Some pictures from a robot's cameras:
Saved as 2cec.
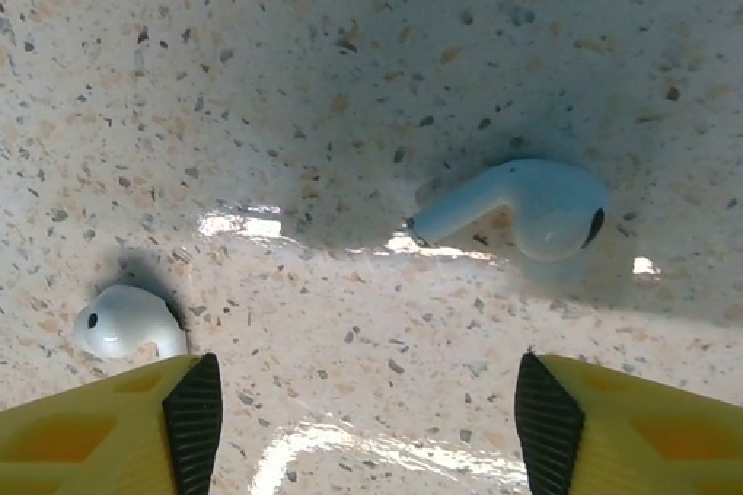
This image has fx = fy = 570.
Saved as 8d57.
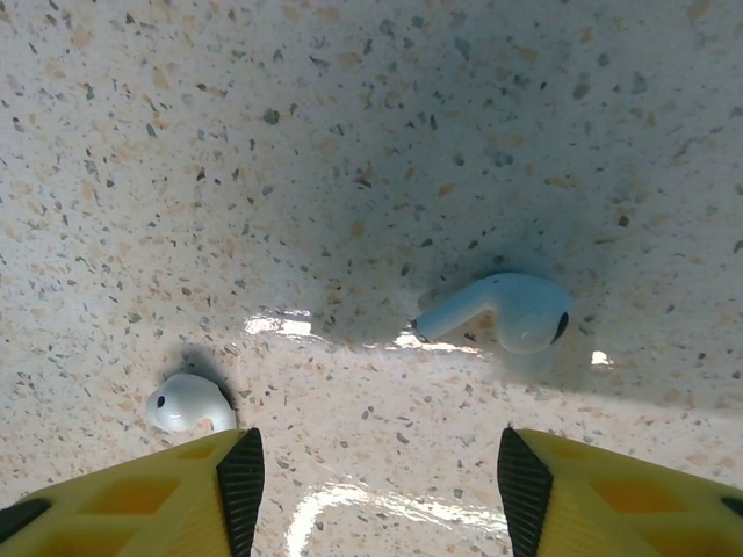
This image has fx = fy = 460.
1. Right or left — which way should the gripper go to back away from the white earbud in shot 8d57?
left
